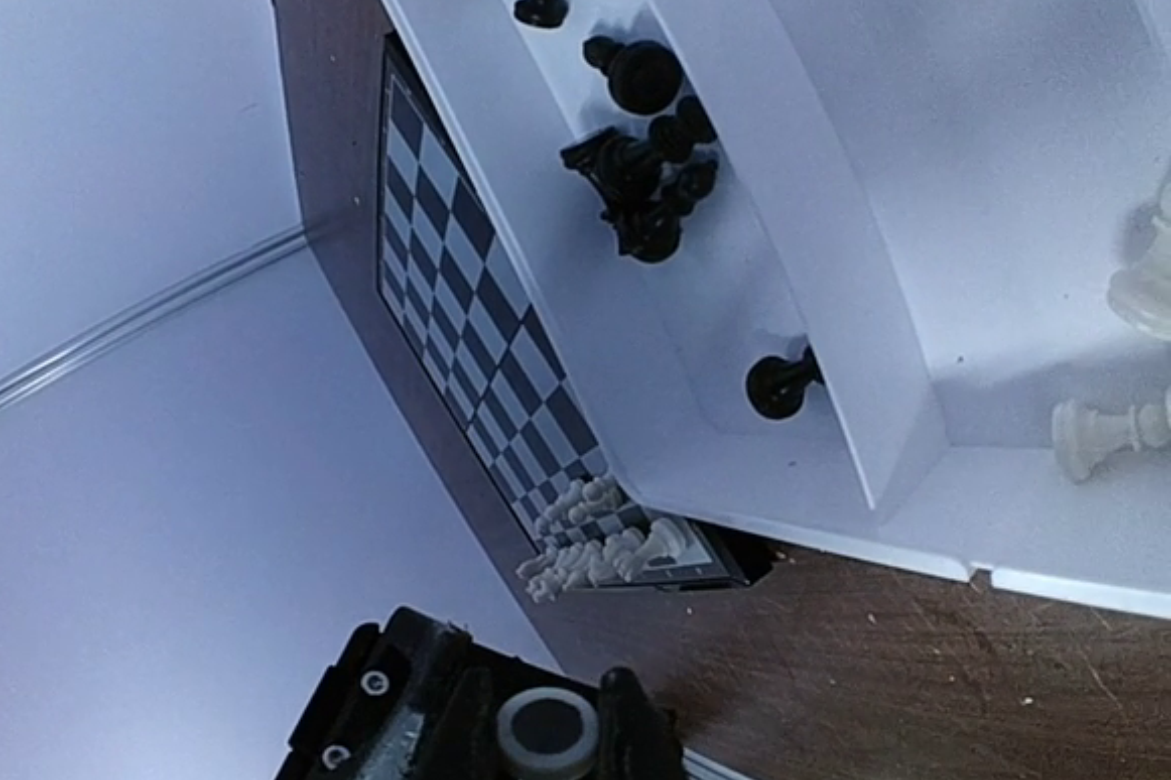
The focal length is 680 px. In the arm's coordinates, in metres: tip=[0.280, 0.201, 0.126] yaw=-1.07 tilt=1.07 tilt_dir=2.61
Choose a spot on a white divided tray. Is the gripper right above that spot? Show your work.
White divided tray: at (922, 43)
Where the gripper would land: (547, 701)
Error right in the image ≈ -0.039 m (as if seen from straight overhead; perspective puts the point's pixel right of the landing spot)
Error up in the image ≈ 0.058 m
Image right, in the arm's axes = (cos(yaw), sin(yaw)) = (cos(-1.07), sin(-1.07)) = (0.480, -0.877)
Image up, in the arm's axes = (-sin(yaw), cos(yaw)) = (0.877, 0.480)
Move = error right × image right + error up × image up = -0.039 × (0.480, -0.877) + 0.058 × (0.877, 0.480) = (0.032, 0.062) m
Target = tip + move = (0.280, 0.201) + (0.032, 0.062) = (0.312, 0.263) m
Length of the move = √(0.032² + 0.062²) = 0.070 m
Lined up (within 0.02 m)? 0.070 ≥ 0.02, so no
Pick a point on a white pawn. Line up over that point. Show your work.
White pawn: at (1087, 436)
Where the gripper would land: (547, 701)
Error right in the image ≈ 0.028 m
Error up in the image ≈ 0.016 m
Image right, in the arm's axes = (cos(yaw), sin(yaw)) = (cos(-1.07), sin(-1.07)) = (0.480, -0.877)
Image up, in the arm's axes = (-sin(yaw), cos(yaw)) = (0.877, 0.480)
Move = error right × image right + error up × image up = 0.028 × (0.480, -0.877) + 0.016 × (0.877, 0.480) = (0.027, -0.017) m
Target = tip + move = (0.280, 0.201) + (0.027, -0.017) = (0.307, 0.184) m
Length of the move = √(0.027² + (-0.017)²) = 0.032 m
Already lined up (within 0.02 m)? 0.032 ≥ 0.02, so no
